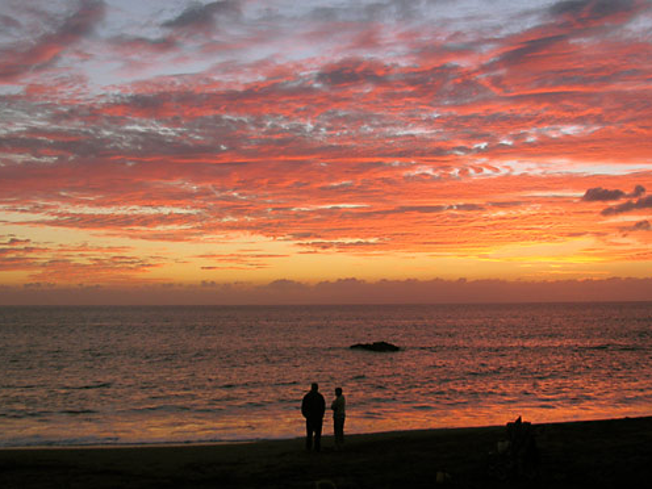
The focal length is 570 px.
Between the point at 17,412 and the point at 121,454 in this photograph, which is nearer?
the point at 121,454

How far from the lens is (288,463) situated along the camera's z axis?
16.0 meters

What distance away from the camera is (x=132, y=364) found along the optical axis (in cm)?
5516

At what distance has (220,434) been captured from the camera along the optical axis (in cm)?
2387

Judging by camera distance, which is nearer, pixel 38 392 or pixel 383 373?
pixel 38 392

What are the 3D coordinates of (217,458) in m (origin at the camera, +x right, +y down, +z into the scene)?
(-3.29, 6.50, 17.47)

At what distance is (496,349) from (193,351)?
3833 centimetres

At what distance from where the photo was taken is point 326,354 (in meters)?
68.1

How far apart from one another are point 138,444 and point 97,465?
544 cm

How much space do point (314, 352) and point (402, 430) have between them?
153ft

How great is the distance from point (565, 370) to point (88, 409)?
3717 cm

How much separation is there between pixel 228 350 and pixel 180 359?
497 inches

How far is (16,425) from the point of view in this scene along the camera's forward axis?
26.5 meters

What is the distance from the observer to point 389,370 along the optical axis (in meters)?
49.7

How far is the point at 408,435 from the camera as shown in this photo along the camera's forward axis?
2115 cm

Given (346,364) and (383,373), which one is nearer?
(383,373)

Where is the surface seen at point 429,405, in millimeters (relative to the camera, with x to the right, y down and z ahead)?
(5625, 8780, 31015)

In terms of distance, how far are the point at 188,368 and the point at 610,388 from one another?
3416 cm

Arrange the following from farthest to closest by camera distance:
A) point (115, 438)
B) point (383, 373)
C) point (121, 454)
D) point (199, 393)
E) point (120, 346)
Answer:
point (120, 346) → point (383, 373) → point (199, 393) → point (115, 438) → point (121, 454)

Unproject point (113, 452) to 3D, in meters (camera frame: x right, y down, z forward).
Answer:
(-7.10, 6.99, 19.32)

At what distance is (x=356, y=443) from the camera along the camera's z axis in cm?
1928

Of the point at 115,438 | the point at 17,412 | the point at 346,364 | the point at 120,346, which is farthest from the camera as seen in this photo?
the point at 120,346

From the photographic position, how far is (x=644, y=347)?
230ft
